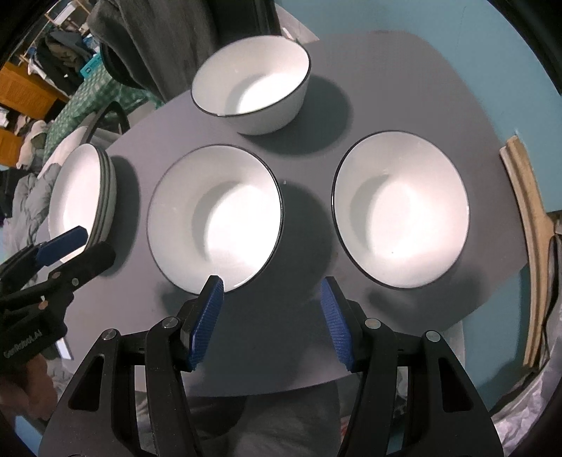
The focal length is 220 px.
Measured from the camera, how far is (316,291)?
18.4 cm

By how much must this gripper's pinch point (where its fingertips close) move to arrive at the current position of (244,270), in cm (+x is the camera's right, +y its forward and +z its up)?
(-2.7, 5.8, -0.3)

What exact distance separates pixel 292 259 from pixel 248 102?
0.16 m

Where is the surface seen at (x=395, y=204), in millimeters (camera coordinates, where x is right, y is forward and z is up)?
(107, 171, 19)

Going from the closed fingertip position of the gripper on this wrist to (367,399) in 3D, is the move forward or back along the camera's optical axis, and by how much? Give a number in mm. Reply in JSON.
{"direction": "back", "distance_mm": 88}

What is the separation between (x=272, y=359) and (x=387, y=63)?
361 millimetres

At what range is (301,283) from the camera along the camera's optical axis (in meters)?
0.19

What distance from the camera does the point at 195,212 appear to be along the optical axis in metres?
0.20

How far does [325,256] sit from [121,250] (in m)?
0.24

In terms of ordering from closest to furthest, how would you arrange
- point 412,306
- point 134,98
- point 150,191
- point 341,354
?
1. point 341,354
2. point 412,306
3. point 150,191
4. point 134,98

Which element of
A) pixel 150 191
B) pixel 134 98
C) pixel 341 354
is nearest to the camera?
pixel 341 354

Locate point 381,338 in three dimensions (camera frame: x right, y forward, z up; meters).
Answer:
(0.038, 0.063, -0.040)

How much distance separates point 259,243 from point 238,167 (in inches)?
2.69

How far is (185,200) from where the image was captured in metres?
0.19

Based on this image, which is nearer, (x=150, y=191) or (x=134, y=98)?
(x=150, y=191)

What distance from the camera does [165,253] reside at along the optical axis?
175 mm

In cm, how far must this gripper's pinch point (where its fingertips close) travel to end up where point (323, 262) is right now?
7.0

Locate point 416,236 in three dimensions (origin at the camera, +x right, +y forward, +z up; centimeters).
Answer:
(12.5, 16.1, -1.0)

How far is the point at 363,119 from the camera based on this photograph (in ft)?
0.62

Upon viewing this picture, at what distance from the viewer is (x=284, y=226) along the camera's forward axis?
19.4 centimetres

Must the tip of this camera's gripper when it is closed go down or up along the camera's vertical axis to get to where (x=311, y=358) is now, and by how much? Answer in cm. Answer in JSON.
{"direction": "down", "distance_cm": 8.9}

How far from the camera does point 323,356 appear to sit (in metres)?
0.17

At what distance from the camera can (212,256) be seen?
199mm

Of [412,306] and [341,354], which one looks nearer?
[341,354]

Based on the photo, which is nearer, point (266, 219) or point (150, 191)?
point (266, 219)

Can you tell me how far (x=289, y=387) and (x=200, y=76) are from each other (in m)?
0.33

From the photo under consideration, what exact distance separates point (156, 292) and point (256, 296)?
12.2 centimetres
